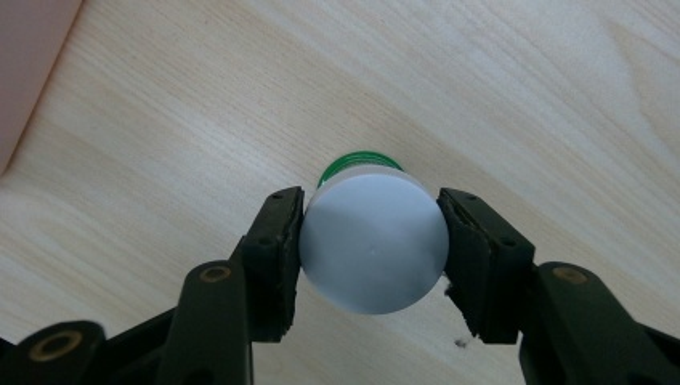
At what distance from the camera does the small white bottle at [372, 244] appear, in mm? roughly 81 millimetres
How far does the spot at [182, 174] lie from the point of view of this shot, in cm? roughly 15 centimetres
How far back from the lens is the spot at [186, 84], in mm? roughly 137 millimetres
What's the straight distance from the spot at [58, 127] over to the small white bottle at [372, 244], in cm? roughly 14 centimetres
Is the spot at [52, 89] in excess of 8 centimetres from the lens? yes
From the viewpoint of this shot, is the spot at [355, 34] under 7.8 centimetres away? no
